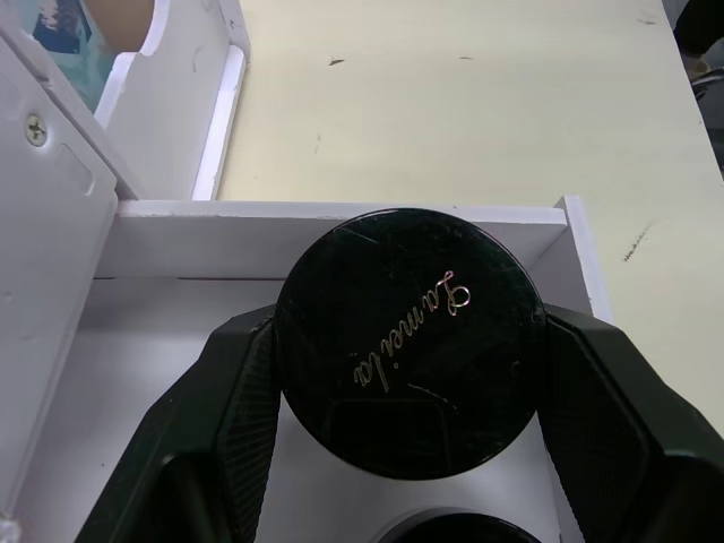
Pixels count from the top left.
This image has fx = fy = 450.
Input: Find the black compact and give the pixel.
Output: (410, 341)
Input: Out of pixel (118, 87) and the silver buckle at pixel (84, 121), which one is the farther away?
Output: Not visible
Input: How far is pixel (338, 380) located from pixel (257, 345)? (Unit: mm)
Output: ~15 mm
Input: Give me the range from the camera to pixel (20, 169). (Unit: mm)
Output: ~73 mm
